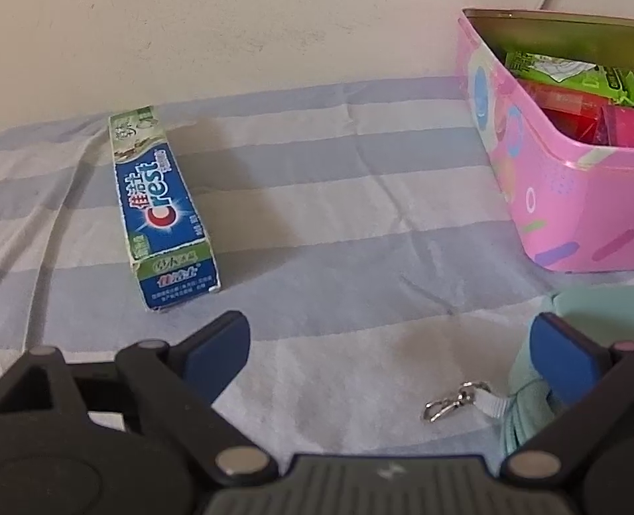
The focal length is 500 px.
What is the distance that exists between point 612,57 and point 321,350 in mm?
420

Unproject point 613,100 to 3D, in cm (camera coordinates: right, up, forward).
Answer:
(22.8, 12.0, 32.3)

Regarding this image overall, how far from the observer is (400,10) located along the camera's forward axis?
15.98 inches

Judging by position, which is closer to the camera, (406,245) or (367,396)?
(367,396)

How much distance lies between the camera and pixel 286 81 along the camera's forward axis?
0.441m

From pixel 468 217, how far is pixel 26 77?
0.422m

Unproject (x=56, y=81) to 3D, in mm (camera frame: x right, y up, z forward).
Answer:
(-256, 158, 409)

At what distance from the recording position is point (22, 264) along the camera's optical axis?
0.262 m

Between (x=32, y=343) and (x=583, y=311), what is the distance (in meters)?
0.245

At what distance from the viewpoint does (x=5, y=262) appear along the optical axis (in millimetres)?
264

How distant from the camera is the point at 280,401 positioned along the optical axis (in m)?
0.189

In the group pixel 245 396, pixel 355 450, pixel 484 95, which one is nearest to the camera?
pixel 355 450

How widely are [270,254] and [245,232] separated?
2.5 cm

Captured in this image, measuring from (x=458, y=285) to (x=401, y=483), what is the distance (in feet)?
0.573

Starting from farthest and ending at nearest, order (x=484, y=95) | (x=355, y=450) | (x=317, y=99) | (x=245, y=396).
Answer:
(x=317, y=99) > (x=484, y=95) > (x=245, y=396) > (x=355, y=450)

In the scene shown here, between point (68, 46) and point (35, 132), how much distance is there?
8.8cm

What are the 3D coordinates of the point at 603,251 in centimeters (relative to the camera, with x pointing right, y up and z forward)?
(13.5, 0.0, 20.9)

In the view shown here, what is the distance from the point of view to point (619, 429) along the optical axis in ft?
0.220

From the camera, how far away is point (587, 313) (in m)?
0.158

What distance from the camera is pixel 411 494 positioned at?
5.8cm

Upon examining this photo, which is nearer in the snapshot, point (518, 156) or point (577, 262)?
point (577, 262)

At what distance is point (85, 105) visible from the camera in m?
0.429
